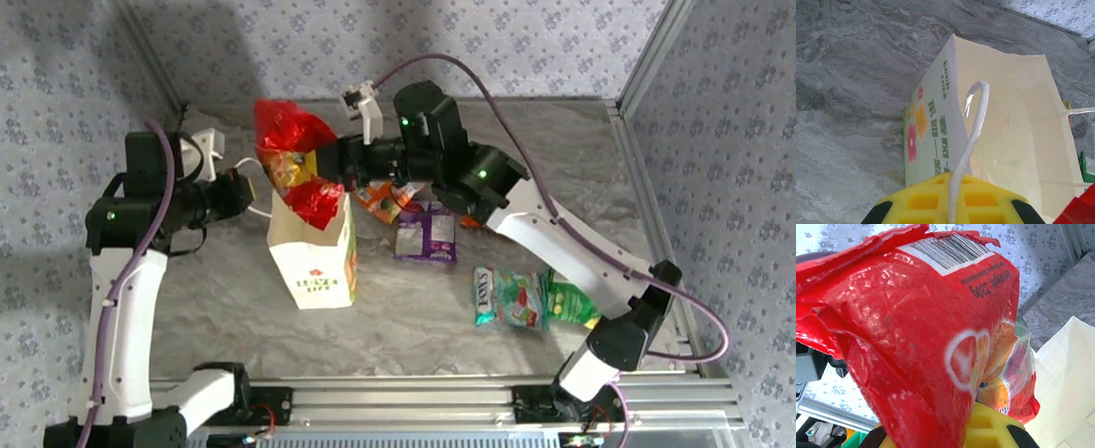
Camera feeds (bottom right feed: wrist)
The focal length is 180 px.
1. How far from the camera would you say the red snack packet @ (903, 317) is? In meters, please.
0.05 m or so.
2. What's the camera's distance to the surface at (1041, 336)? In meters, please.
Its depth is about 0.55 m.
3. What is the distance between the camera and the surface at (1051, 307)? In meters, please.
Estimated at 0.59 m.
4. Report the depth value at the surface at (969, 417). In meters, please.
0.06 m, roughly.
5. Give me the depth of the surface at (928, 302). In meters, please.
It's about 0.06 m away.
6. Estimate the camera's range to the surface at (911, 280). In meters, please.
Roughly 0.06 m from the viewpoint.
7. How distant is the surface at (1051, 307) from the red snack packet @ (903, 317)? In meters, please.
My estimate is 0.65 m.
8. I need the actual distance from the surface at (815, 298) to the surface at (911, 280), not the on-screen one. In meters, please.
Close to 0.03 m.
